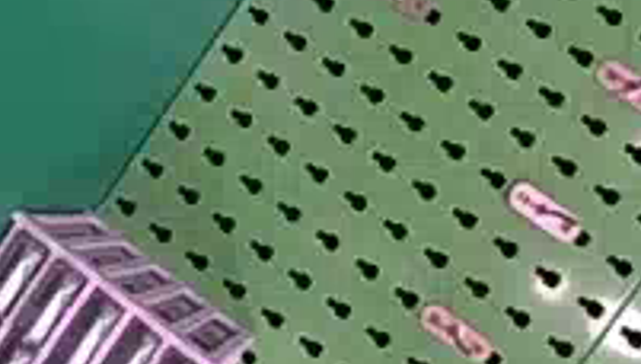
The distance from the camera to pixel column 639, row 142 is 68.1 cm.
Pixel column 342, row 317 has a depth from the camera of 73.9 cm.
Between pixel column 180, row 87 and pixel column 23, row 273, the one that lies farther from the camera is pixel column 180, row 87.
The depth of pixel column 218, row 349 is 61.8 cm.
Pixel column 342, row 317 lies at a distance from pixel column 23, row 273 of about 32.5 cm.
